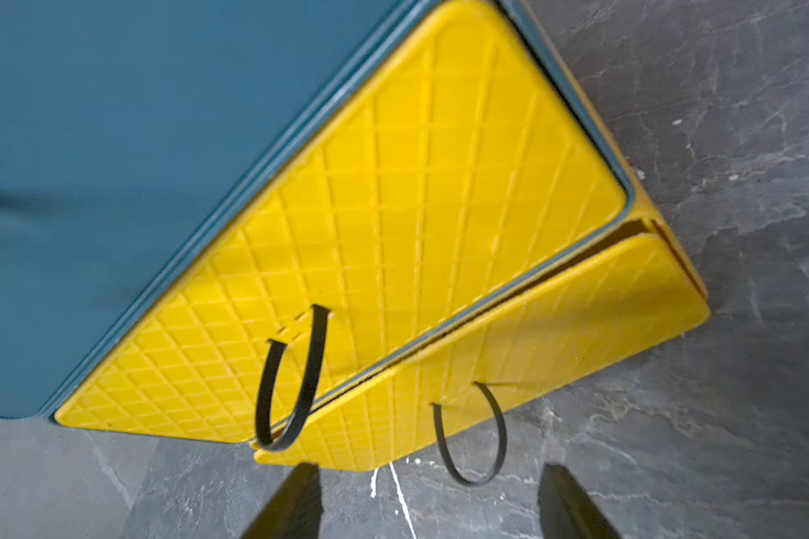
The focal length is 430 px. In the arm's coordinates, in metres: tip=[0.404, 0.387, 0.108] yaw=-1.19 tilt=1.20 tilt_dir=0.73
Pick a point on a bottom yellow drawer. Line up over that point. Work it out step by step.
Bottom yellow drawer: pixel (540, 331)
Spot straight below the gripper: (619, 513)
Gap right in the picture: about 0.006 m (as if seen from straight overhead; perspective puts the point's pixel left of the landing spot)
Gap up in the picture: about 0.045 m
Picture right, in the arm's axes = (cos(yaw), sin(yaw)) = (cos(-1.19), sin(-1.19)) = (0.372, -0.928)
Picture up, in the arm's axes = (-sin(yaw), cos(yaw)) = (0.928, 0.372)
Move = gap right * picture right + gap up * picture up = 0.006 * (0.372, -0.928) + 0.045 * (0.928, 0.372) = (0.044, 0.011) m
Goal = tip + move = (0.404, 0.387) + (0.044, 0.011) = (0.448, 0.398) m
Length of the move = sqrt(0.044^2 + 0.011^2) = 0.045 m
Lined up to begin with (within 0.02 m)? 0.045 >= 0.02, so no
